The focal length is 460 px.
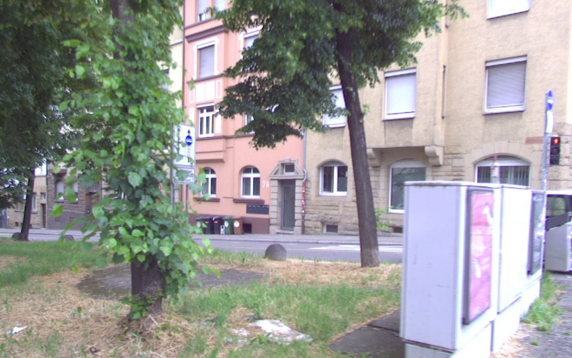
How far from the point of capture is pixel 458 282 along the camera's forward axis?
698cm

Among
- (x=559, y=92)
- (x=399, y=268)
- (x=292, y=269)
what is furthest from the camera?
(x=559, y=92)

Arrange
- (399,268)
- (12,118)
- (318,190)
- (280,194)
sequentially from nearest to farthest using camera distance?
(399,268)
(12,118)
(318,190)
(280,194)

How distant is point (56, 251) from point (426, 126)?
1294cm

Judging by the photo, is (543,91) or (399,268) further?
(543,91)

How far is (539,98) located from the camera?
1584cm

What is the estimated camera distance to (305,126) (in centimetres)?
747

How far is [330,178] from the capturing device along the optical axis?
71.7ft

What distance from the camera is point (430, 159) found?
1760 centimetres

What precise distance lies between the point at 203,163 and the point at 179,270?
16.5ft

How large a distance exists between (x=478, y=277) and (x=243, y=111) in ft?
14.1

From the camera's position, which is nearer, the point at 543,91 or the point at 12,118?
the point at 12,118

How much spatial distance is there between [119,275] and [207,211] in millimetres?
17330

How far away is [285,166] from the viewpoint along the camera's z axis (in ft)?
75.2

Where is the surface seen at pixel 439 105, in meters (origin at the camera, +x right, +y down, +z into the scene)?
(5.47, -2.52, 17.24)

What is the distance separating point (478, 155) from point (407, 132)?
2.51 metres

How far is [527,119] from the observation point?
16040 millimetres

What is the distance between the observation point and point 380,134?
18.4 meters

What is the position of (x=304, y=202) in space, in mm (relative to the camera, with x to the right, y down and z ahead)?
(831, 1066, 21378)

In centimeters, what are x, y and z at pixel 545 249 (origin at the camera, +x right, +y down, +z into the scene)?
(471, 125, 872)

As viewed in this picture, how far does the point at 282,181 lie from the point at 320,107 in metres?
14.9

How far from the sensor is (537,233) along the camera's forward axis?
8741mm

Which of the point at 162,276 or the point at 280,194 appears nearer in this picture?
the point at 162,276
